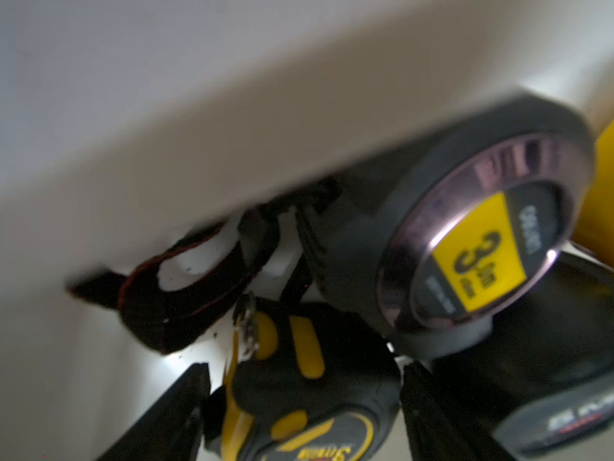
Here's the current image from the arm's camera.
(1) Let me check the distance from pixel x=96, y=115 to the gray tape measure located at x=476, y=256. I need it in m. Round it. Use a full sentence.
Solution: Pixel x=96, y=115 and the gray tape measure located at x=476, y=256 are 0.10 metres apart.
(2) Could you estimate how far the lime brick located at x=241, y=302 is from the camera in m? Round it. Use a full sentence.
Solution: This image doesn't seem to have a lime brick in it.
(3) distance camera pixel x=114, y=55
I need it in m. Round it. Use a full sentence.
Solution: Pixel x=114, y=55 lies at roughly 0.06 metres from the camera.
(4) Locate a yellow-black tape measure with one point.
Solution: x=312, y=415
